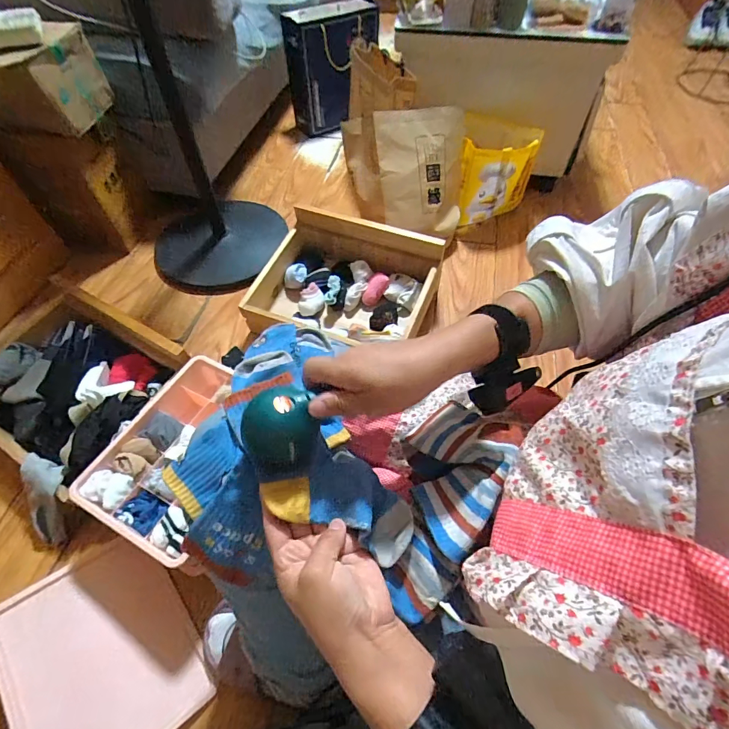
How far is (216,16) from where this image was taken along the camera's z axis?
1020 mm

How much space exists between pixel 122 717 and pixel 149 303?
0.88m

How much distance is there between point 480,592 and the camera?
236 millimetres

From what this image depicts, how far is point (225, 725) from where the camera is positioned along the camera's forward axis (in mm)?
591

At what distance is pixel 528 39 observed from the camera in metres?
1.08

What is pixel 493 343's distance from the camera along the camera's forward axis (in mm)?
351

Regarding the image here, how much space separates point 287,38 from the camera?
1444 mm

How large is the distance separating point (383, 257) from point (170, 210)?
0.62 meters

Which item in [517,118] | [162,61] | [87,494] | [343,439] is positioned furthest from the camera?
[517,118]

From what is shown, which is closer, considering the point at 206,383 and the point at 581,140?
the point at 206,383

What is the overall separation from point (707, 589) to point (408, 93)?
1223 millimetres

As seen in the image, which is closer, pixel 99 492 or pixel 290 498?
pixel 290 498

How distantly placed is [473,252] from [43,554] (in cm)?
121.4

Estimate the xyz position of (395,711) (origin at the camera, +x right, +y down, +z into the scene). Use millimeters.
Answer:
(20, 227, 262)

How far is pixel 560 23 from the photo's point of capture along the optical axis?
101.5 cm

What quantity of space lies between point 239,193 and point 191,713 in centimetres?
136.9

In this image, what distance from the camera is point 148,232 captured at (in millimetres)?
1165

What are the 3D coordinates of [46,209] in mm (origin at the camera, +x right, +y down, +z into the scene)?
(-835, -408, 1053)

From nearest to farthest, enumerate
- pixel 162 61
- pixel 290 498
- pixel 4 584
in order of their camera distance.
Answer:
1. pixel 290 498
2. pixel 4 584
3. pixel 162 61

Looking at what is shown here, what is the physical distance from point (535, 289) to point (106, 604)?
0.78 metres

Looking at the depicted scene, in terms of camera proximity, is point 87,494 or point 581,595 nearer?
point 581,595

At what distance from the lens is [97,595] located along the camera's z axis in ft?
2.15

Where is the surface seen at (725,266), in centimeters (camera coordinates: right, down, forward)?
(22.3, -6.0, 24.9)
